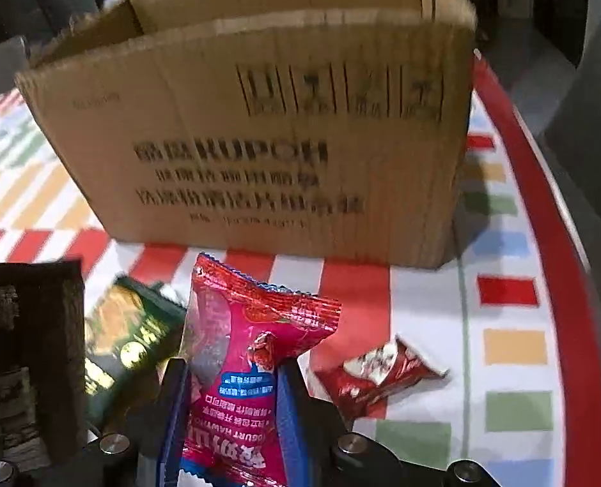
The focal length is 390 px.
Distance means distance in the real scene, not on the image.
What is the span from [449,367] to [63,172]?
1.311 ft

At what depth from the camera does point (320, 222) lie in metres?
0.212

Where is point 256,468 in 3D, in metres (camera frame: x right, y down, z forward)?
(-0.011, 0.066, 0.102)

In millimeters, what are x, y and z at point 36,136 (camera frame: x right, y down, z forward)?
(-362, -159, 448)

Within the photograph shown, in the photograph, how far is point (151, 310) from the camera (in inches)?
7.95

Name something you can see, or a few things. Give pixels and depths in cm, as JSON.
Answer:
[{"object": "red candy packet", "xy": [379, 372], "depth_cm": 17.2}, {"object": "green biscuit packet", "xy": [130, 334], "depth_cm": 19.1}, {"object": "pink snack bag", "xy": [248, 367], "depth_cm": 10.6}]

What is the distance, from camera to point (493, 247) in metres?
0.234

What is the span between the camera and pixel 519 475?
14.4 centimetres

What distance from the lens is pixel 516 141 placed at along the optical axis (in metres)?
0.303

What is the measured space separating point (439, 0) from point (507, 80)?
2.127 metres

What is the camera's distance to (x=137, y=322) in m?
0.196

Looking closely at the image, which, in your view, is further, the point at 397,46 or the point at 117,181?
the point at 117,181

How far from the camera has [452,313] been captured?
0.683ft

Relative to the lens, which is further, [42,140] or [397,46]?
[42,140]

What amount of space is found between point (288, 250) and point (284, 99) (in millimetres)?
106

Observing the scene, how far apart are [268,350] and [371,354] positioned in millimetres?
88

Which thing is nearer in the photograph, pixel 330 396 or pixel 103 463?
pixel 103 463

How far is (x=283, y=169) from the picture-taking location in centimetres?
18.5
